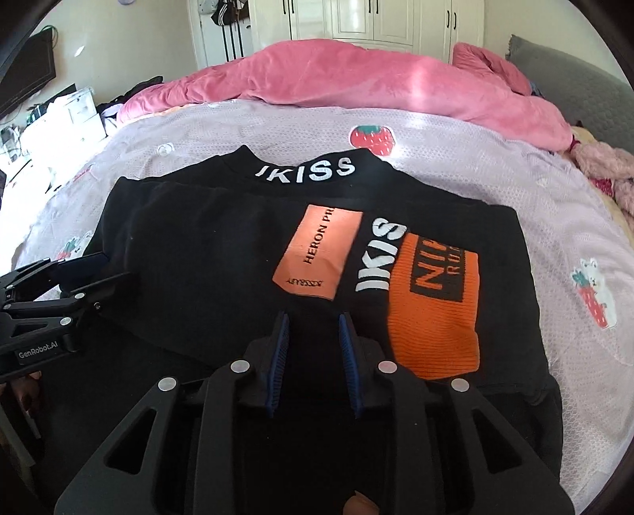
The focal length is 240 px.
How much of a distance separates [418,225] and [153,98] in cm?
90.2

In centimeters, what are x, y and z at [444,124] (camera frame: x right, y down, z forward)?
(21.1, -22.3, 31.0)

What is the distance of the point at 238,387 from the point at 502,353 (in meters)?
0.126

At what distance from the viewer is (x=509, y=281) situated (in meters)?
0.122

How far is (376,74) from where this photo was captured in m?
0.298

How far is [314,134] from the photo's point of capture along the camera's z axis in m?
0.285

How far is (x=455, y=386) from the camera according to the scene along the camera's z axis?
63 mm

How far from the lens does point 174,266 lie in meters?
0.140

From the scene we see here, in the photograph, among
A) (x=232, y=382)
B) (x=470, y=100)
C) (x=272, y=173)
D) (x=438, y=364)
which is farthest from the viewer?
(x=470, y=100)

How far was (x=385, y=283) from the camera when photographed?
0.127 metres

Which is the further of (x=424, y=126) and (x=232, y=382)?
(x=424, y=126)

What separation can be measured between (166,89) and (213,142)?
2.025ft

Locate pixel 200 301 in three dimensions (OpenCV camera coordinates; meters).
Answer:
(-0.065, 0.023, 0.127)

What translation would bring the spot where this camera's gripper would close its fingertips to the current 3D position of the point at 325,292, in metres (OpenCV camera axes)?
(0.004, -0.019, 0.002)

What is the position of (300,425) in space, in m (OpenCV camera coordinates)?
(-0.007, 0.074, 0.090)

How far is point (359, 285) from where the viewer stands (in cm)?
13.0

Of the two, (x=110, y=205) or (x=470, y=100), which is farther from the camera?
(x=470, y=100)

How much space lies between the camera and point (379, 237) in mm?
147

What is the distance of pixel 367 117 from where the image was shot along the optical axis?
32.2 cm

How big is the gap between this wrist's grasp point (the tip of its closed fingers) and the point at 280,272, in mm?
39

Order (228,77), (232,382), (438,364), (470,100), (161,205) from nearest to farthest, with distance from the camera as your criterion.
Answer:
(232,382) → (438,364) → (161,205) → (470,100) → (228,77)

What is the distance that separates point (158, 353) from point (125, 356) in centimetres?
3.0

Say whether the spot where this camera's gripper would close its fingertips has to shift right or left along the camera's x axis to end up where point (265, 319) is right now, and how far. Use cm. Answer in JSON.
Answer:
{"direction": "left", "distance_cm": 2.7}

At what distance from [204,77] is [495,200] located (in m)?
0.742

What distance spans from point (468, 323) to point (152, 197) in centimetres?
25.9

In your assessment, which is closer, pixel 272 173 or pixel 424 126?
pixel 272 173

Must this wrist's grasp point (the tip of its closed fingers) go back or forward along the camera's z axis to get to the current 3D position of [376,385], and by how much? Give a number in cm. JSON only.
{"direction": "back", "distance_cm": 5.8}
